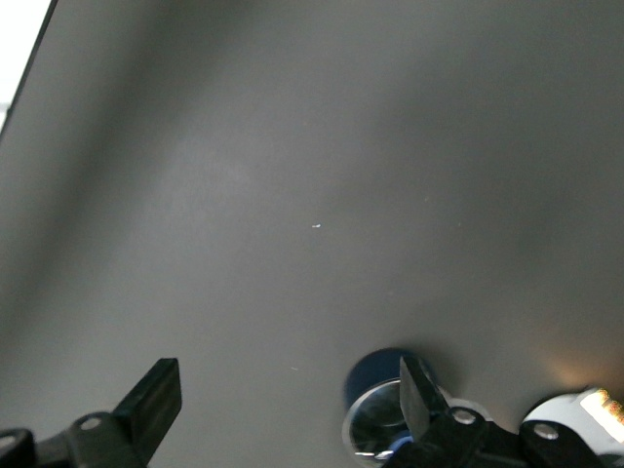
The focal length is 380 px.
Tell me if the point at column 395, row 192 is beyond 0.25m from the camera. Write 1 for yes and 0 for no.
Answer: 1
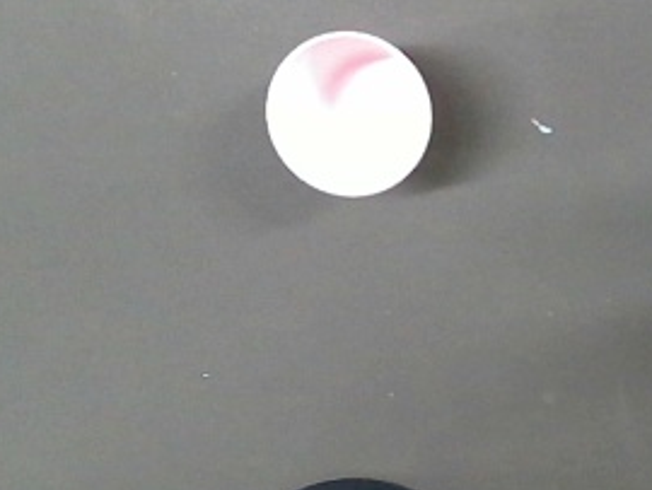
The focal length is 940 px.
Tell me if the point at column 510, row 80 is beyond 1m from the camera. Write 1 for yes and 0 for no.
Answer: 0
